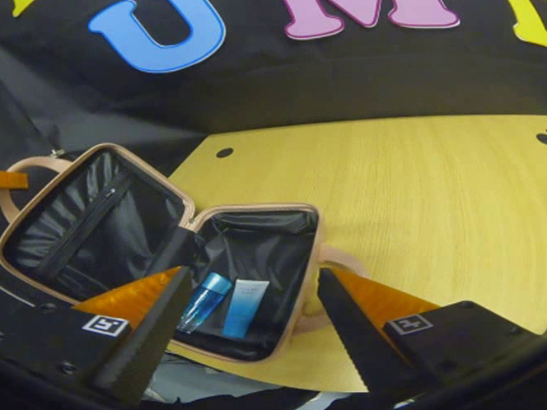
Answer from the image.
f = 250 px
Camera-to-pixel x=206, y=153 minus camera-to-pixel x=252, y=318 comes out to four hundred two millimetres.
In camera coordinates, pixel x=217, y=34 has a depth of four hundred six millimetres.
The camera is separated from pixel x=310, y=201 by four hundred eighty-three millimetres.
